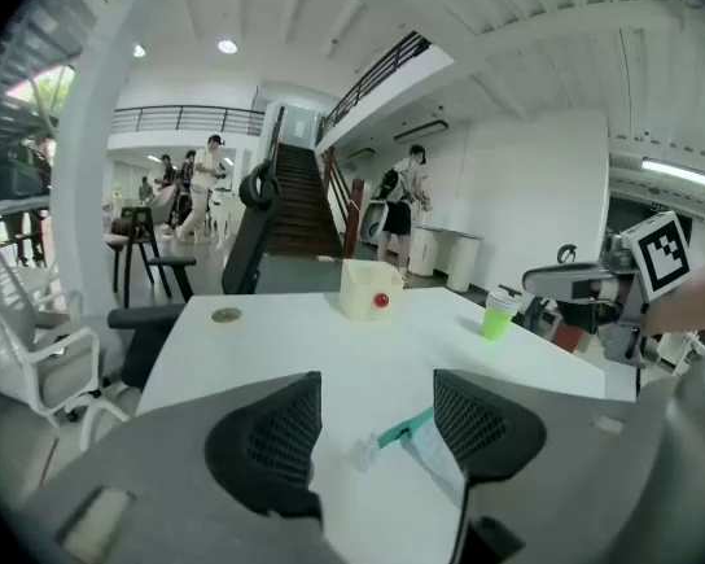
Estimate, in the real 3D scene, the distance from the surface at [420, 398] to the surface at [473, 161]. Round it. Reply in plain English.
Between the surface at [420, 398] and the surface at [473, 161], the distance is 3.2 m.
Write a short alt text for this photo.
A gripper's view of a tabletop holding a few small items, with people and a staircase in the background.
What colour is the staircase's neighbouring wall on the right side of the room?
The wall is white.
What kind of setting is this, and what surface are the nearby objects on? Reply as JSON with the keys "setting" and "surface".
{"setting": "indoor open room", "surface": "white table"}
